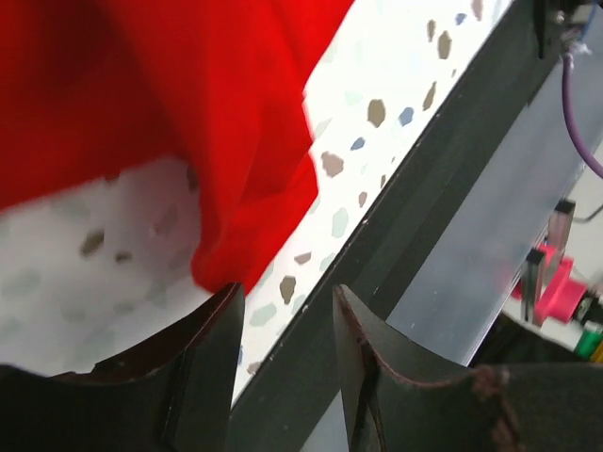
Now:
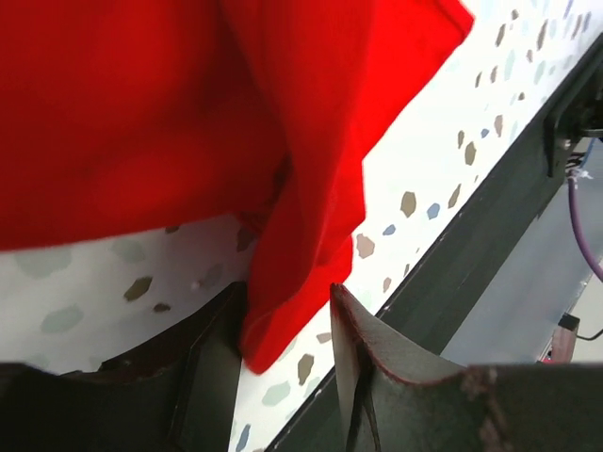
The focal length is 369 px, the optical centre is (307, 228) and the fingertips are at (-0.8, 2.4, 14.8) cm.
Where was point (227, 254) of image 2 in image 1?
[179, 196]
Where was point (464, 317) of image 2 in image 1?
[450, 219]
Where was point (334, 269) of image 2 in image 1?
[299, 193]
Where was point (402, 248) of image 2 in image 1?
[375, 159]
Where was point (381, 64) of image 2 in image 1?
out of view
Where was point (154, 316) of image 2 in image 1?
[117, 268]
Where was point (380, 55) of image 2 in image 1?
out of view
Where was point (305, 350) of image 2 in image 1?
[285, 273]
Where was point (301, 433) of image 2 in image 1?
[294, 344]
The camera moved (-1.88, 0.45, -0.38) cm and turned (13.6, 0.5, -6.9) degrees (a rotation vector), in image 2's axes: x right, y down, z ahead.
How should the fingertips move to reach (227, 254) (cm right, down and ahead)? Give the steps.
Same point in image 1: (179, 196)
Lens distortion: small
Corrected for the turn = (179, 196) rotated by (-13.6, -0.5, 6.9) degrees = (175, 268)
Shift in x = 175 - 227 = -52 px
Pixels from centre = 175 - 307 = -132 px
Depth = (focal length * move right - pixels from centre * move ahead) / shift = (369 * (-1.88) - (-132) * (-0.38)) / (-52) = (-693.72 - 50.16) / (-52) = -743.88 / (-52) = 14.3 cm
Right of the camera = (x - centre x) * depth / focal length = (227 - 307) * 14.3 / 369 = -3.1 cm
Down from the camera = (y - centre y) * depth / focal length = (254 - 228) * 14.3 / 369 = 1.0 cm
Offset = (right, down, depth) - fingertips = (-3.1, 1.0, 14.3) - (-0.8, 2.4, 14.8) = (-2.3, -1.4, -0.5) cm
Would closing now pinch that exact spot? maybe
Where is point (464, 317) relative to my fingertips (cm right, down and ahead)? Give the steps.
Same point in image 1: (450, 219)
Lens distortion: small, but the point shifts too little to triangulate reliably
Depth by eye ≈ 32.8 cm
Right of the camera ≈ 14.1 cm
Down from the camera ≈ 8.0 cm
Offset = (right, down, depth) - fingertips = (14.1, 8.0, 32.8) - (-0.8, 2.4, 14.8) = (14.9, 5.6, 18.0) cm
Would closing now pinch that exact spot? no
